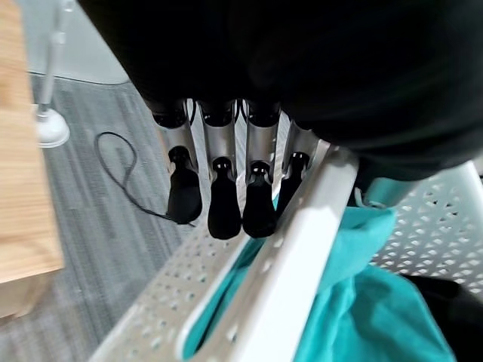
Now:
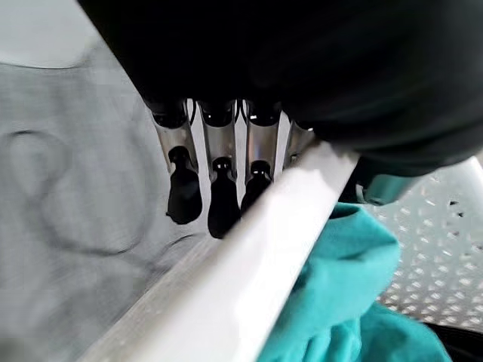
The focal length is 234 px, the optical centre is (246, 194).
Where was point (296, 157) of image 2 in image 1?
on the gripper
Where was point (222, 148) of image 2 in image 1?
on the gripper
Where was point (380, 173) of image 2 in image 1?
on the gripper
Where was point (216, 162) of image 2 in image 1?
on the gripper
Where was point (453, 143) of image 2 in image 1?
on the gripper
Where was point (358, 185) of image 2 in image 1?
on the gripper
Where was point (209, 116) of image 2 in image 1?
on the gripper
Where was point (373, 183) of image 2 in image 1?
on the gripper
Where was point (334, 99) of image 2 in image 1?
on the gripper
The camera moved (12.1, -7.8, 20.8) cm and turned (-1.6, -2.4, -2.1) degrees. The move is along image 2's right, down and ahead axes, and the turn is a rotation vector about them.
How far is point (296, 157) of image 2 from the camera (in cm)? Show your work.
Same point in image 1: it moves with the camera, so can't triangulate
Estimated depth ~ 7.7 cm
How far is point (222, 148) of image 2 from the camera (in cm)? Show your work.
Same point in image 1: it moves with the camera, so can't triangulate
Estimated depth ~ 12.8 cm
